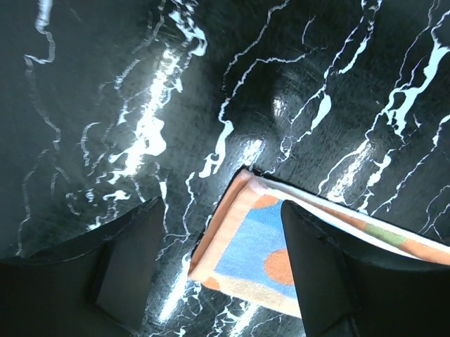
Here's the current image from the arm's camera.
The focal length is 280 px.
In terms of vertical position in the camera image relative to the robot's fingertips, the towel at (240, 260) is further down.
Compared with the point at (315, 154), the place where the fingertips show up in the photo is lower.
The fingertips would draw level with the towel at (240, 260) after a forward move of 0.7 inches.
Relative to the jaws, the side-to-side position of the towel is 0.6 inches right.
